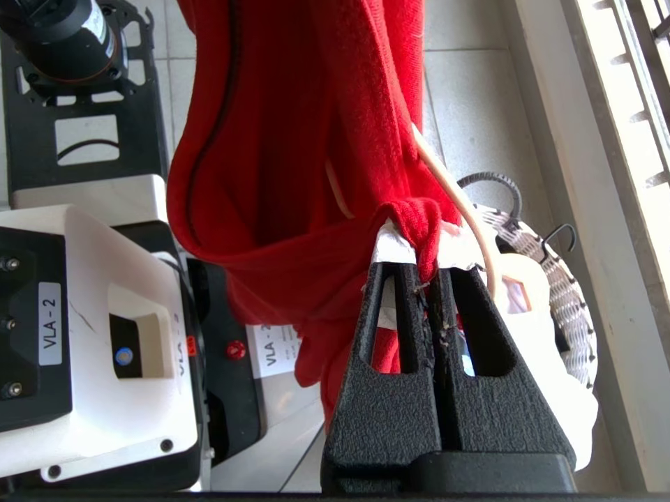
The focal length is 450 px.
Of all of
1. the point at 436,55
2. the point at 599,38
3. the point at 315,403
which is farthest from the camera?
the point at 436,55

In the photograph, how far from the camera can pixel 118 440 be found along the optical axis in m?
0.281

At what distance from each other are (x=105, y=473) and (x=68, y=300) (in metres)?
0.272

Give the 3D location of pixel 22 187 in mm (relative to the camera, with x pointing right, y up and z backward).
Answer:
(-321, 65, -500)

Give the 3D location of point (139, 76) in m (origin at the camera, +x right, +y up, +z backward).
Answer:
(-0.221, 0.200, -0.540)

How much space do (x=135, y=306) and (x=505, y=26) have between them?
1.207m

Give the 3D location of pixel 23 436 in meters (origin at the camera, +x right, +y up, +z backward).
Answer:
(-0.149, -0.089, -0.232)

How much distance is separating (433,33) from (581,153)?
1.732 feet

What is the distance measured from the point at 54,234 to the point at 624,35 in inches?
40.62

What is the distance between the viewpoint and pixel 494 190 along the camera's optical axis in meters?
1.066

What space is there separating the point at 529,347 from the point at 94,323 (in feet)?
1.802

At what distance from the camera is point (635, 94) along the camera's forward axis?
829 millimetres

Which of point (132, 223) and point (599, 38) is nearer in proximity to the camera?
point (132, 223)

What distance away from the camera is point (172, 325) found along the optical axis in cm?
45.1

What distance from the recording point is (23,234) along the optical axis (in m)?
0.242

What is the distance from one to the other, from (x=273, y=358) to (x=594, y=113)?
2.542 ft

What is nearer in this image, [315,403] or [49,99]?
[49,99]

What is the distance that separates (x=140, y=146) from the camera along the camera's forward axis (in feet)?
1.694

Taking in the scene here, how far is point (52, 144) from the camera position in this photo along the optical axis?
516 millimetres

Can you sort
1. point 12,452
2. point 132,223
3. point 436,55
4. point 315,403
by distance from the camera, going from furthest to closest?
point 436,55
point 315,403
point 132,223
point 12,452

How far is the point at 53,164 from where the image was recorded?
508mm

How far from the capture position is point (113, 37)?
52.2 cm
